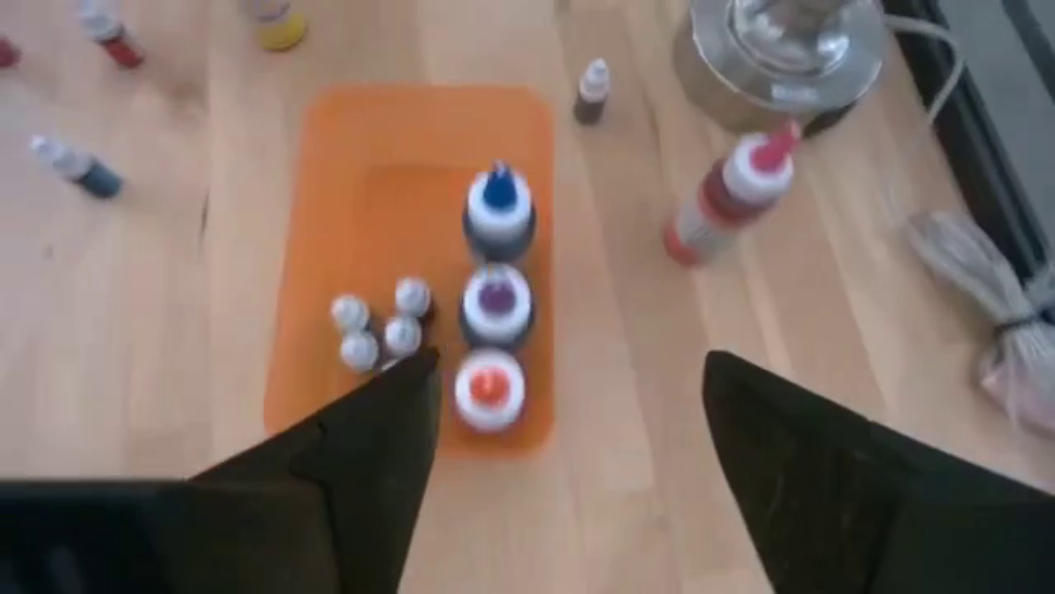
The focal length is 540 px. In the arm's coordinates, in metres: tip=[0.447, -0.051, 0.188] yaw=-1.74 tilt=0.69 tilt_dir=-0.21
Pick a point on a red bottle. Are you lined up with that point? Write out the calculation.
Red bottle: pixel (727, 197)
Going straight down, the gripper lands at: (534, 451)
Offset right in the image ≈ 0.088 m
Offset up in the image ≈ 0.112 m
Image right, in the arm's axes = (cos(yaw), sin(yaw)) = (cos(-1.74), sin(-1.74)) = (-0.168, -0.986)
Image up, in the arm's axes = (-sin(yaw), cos(yaw)) = (0.986, -0.168)
Move = offset right * image right + offset up * image up = 0.088 * (-0.168, -0.986) + 0.112 * (0.986, -0.168) = (0.096, -0.106) m
New position = tip + move = (0.447, -0.051) + (0.096, -0.106) = (0.543, -0.157) m
Distance to move = sqrt(0.096^2 + (-0.106)^2) = 0.143 m
Lined up (within 0.02 m)? 0.143 >= 0.02, so no
